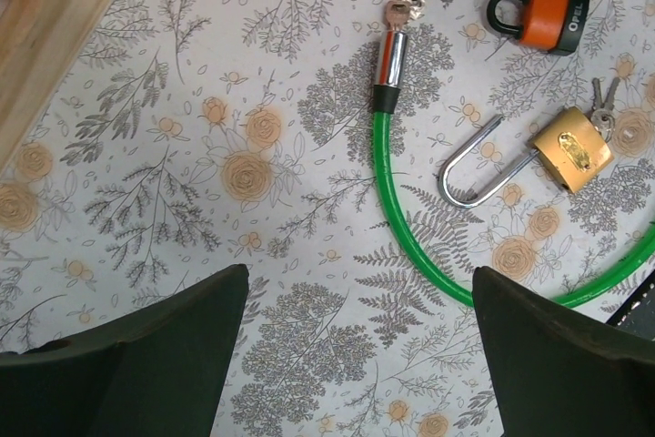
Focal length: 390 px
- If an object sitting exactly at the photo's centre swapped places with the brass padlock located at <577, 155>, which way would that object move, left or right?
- right
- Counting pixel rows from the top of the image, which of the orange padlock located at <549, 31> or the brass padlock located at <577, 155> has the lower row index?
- the orange padlock
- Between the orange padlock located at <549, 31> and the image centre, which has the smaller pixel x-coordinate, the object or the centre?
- the centre
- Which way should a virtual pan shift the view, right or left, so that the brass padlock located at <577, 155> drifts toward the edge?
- left
